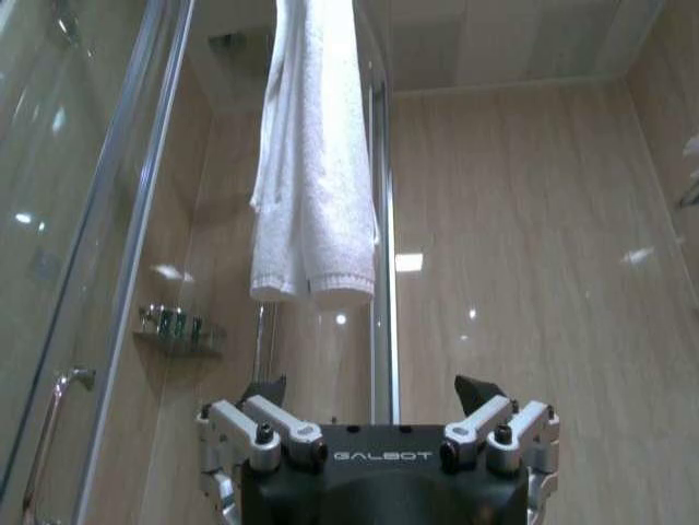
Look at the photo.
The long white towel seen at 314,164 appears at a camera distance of 1.8 feet.
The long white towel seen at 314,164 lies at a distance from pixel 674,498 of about 4.2 feet.
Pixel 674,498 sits 3.4 feet from the camera.
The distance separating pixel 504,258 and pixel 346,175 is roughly 3.2 feet.
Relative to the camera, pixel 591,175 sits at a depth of 4.6 feet.
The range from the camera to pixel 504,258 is 4.4 feet.
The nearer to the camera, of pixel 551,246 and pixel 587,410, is pixel 587,410.
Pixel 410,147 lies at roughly 5.0 feet from the camera.
